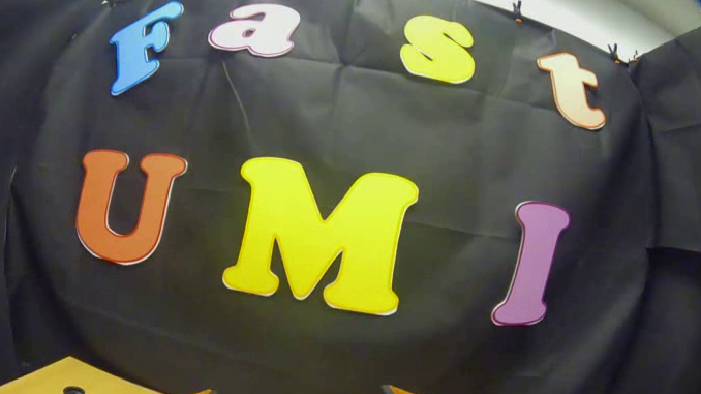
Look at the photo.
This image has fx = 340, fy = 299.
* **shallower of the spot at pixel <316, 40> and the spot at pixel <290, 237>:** the spot at pixel <290, 237>
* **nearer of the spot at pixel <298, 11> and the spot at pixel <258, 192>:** the spot at pixel <258, 192>
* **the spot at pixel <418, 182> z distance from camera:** 68.1 centimetres
